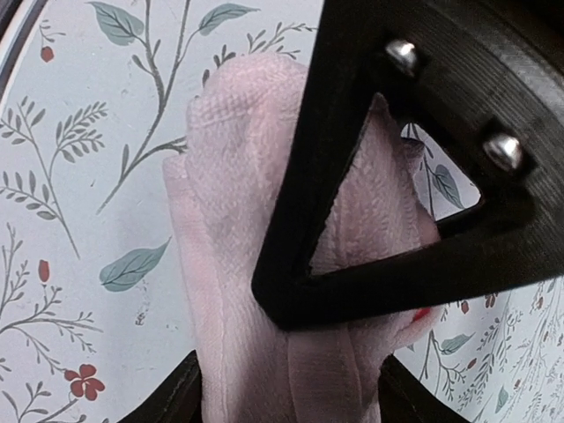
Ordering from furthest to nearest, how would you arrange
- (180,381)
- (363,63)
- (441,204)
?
(441,204)
(180,381)
(363,63)

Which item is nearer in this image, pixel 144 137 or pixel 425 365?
pixel 144 137

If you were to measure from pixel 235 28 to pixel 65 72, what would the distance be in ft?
0.238

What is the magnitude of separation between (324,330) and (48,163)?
0.111 metres

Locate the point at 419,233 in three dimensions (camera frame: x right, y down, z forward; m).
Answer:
(0.033, 0.006, 0.067)

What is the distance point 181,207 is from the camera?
9.7 centimetres

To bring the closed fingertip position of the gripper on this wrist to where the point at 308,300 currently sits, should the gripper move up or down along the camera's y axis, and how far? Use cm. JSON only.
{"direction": "up", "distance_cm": 3.3}

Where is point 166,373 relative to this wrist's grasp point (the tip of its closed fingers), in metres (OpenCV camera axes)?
(-0.048, 0.013, 0.009)

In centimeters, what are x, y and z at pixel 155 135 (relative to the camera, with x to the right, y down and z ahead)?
(-4.7, -2.7, 10.1)

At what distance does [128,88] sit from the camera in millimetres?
97

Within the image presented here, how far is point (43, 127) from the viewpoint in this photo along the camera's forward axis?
8.7 centimetres

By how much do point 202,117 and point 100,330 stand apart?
0.092 meters

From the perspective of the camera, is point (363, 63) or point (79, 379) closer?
point (363, 63)

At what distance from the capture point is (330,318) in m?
0.060

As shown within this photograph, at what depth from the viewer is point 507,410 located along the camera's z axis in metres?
0.181

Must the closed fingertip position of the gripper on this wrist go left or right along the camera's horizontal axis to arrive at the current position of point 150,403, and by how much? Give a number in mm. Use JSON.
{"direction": "left", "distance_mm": 35}

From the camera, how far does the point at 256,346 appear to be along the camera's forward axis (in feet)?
0.230

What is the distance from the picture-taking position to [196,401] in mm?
80

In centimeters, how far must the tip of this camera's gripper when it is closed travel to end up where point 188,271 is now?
4.6

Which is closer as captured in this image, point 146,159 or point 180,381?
point 180,381

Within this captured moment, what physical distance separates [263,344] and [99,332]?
0.235 ft

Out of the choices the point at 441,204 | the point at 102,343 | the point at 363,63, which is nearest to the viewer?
the point at 363,63

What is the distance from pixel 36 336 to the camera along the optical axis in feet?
0.280

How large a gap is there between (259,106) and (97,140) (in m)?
0.071

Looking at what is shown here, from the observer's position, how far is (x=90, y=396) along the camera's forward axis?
0.091 metres

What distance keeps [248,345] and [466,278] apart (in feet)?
0.177

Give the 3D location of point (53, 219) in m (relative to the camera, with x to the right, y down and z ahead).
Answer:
(-0.086, 0.004, 0.089)
